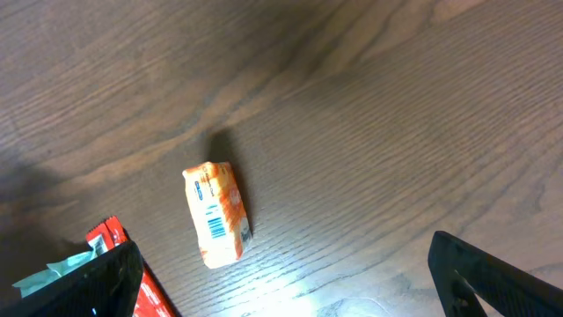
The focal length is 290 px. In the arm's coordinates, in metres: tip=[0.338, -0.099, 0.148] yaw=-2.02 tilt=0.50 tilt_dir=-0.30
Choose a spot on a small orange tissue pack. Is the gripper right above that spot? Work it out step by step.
Small orange tissue pack: pixel (217, 211)
Spot straight below the gripper: (294, 208)
Offset right in the picture: about -0.053 m
Offset up in the picture: about 0.002 m
Picture right, in the arm's axes = (cos(yaw), sin(yaw)) = (cos(-2.02), sin(-2.02)) = (-0.434, -0.901)
Picture up, in the arm's axes = (-sin(yaw), cos(yaw)) = (0.901, -0.434)
Move = offset right * picture right + offset up * picture up = -0.053 * (-0.434, -0.901) + 0.002 * (0.901, -0.434) = (0.025, 0.047) m
Goal = tip + move = (0.338, -0.099) + (0.025, 0.047) = (0.363, -0.052) m
Length of the move = sqrt(0.025^2 + 0.047^2) = 0.053 m
Lined up (within 0.02 m)? 0.053 >= 0.02, so no
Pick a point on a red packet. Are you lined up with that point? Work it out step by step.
Red packet: pixel (106, 236)
Spot straight below the gripper: (294, 208)
Offset right in the picture: about -0.176 m
Offset up in the picture: about -0.029 m
Picture right, in the arm's axes = (cos(yaw), sin(yaw)) = (cos(-2.02), sin(-2.02)) = (-0.434, -0.901)
Picture up, in the arm's axes = (-sin(yaw), cos(yaw)) = (0.901, -0.434)
Move = offset right * picture right + offset up * picture up = -0.176 * (-0.434, -0.901) + (-0.029) * (0.901, -0.434) = (0.050, 0.171) m
Goal = tip + move = (0.338, -0.099) + (0.050, 0.171) = (0.388, 0.072) m
Length of the move = sqrt(0.050^2 + 0.171^2) = 0.178 m
Lined up (within 0.02 m)? 0.178 >= 0.02, so no
